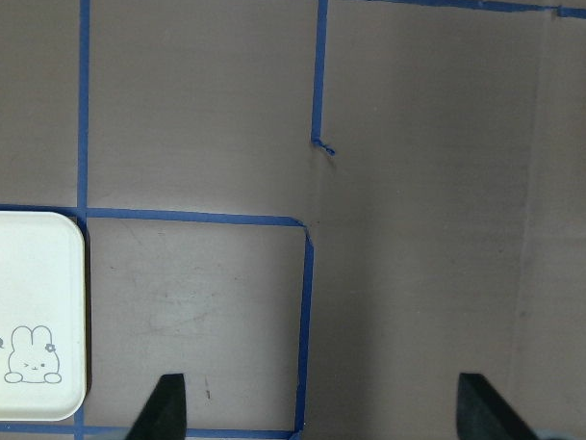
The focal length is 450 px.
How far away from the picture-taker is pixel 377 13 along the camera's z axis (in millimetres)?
468

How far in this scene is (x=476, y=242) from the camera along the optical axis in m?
0.493

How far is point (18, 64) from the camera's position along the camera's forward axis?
451 mm

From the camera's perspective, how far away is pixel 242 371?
49.0 cm

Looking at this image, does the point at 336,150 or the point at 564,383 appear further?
the point at 564,383

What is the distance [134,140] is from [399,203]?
28.9cm

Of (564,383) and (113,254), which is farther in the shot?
(564,383)

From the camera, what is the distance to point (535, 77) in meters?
0.483

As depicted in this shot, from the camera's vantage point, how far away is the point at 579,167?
494 mm

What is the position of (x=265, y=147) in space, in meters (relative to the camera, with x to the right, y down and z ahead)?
(-0.030, -0.076, 0.472)

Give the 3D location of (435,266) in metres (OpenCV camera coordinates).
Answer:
(0.157, 0.051, 0.493)

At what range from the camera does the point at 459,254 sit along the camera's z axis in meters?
0.493

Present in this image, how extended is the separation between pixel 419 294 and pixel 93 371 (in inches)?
14.34

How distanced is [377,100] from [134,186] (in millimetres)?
272

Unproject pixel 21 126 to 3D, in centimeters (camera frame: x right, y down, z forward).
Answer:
(-27.8, -9.6, 45.6)

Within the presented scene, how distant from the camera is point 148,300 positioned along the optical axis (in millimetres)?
478

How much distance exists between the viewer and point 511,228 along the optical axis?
0.495 m

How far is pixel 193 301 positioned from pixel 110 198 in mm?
140

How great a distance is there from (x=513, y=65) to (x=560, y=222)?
180mm

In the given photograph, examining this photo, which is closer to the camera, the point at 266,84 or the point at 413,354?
the point at 266,84

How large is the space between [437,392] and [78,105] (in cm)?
49.7
